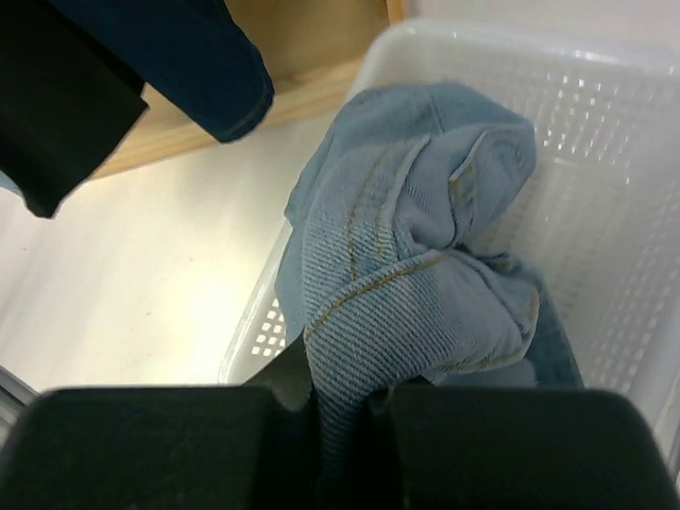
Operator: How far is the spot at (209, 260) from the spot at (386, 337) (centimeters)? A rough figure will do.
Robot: 42 cm
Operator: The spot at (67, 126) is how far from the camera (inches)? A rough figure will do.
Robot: 9 in
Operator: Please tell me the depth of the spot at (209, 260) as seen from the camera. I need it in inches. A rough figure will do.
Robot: 19 in
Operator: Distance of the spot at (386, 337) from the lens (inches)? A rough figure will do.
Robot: 3 in
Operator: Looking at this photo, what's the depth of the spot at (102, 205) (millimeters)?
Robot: 554 mm
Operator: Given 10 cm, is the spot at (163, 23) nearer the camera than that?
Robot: No
